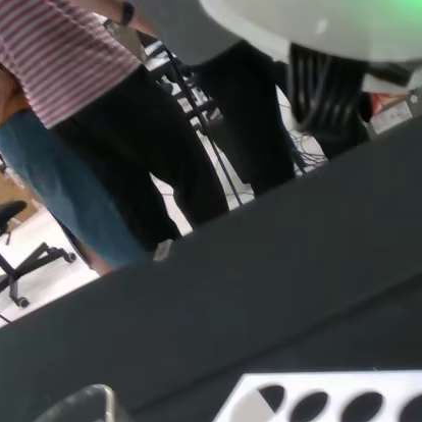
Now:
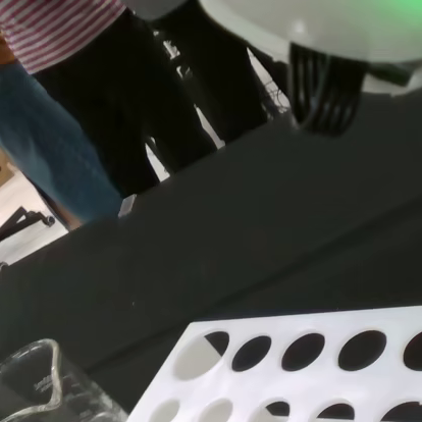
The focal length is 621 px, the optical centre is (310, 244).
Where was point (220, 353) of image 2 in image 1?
[273, 407]
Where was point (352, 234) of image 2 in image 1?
[390, 289]
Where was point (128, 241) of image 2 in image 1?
[164, 285]
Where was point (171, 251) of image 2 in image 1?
[208, 297]
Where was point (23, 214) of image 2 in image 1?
[46, 250]
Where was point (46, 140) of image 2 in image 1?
[74, 180]
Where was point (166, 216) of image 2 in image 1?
[202, 263]
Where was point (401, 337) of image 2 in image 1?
out of view
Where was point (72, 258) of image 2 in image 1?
[108, 300]
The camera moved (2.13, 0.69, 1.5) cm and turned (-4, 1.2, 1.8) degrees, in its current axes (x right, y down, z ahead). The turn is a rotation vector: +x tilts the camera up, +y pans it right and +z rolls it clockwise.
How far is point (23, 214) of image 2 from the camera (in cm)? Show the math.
Same point in image 1: (46, 250)
Lens distortion: small
Corrected for the turn = (46, 250) rotated by (4, -1.2, -1.8) degrees = (30, 215)
Parallax in x = 30 - 23 = 7 px, too small to triangulate
Depth: about 373.0 cm
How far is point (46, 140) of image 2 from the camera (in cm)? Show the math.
Same point in image 1: (74, 180)
Lens distortion: small
Corrected for the turn = (74, 180) rotated by (4, -1.2, -1.8) degrees = (54, 143)
Parallax in x = 54 - 46 = 8 px, too small to triangulate
Depth: about 231.2 cm
